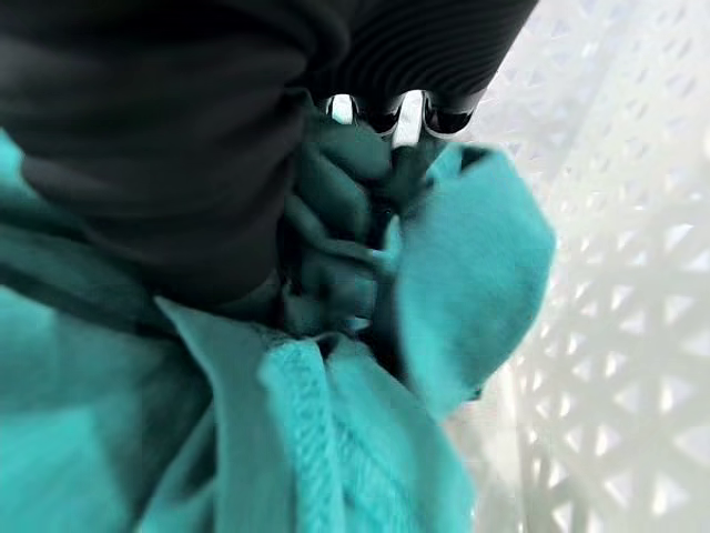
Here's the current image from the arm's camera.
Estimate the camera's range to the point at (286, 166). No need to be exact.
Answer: approximately 7 centimeters
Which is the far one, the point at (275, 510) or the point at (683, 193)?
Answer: the point at (683, 193)
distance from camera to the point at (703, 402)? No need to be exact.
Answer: approximately 10 centimeters
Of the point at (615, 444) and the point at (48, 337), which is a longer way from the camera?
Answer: the point at (615, 444)
